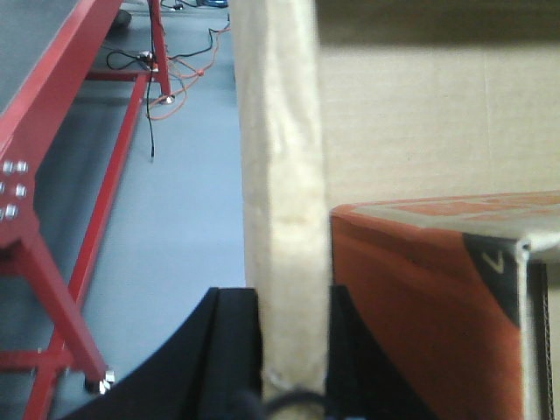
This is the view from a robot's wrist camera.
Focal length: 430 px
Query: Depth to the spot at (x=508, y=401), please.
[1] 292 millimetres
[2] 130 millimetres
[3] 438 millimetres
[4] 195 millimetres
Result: 2
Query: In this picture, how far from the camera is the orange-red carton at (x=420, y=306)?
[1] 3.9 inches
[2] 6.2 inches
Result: 2
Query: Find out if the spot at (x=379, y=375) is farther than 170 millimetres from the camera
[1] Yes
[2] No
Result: 2
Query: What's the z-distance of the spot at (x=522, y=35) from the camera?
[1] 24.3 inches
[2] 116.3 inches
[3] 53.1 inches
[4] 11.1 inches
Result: 4
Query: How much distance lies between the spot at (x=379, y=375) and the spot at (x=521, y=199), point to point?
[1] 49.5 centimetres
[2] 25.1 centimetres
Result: 2
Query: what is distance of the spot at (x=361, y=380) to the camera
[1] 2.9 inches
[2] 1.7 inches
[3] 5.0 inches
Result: 1
